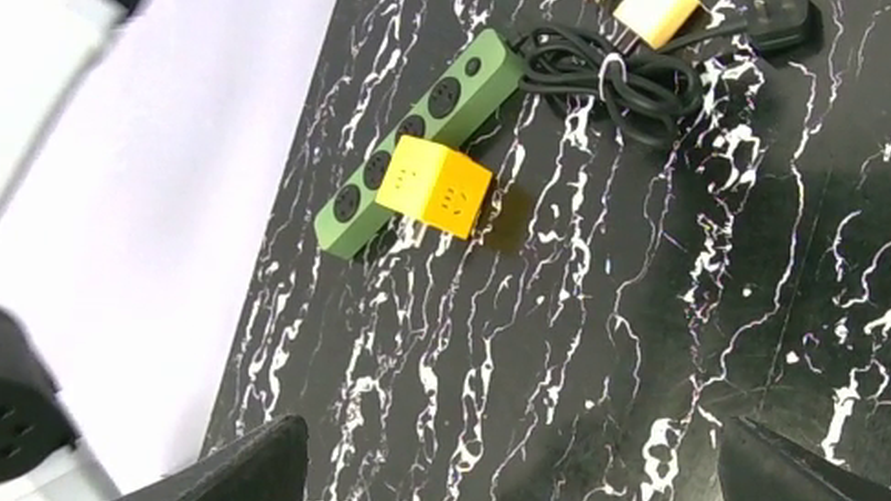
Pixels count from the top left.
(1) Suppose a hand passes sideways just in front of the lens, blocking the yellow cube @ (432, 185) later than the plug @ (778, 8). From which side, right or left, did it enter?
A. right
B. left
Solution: A. right
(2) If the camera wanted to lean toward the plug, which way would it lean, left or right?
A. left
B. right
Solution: B. right
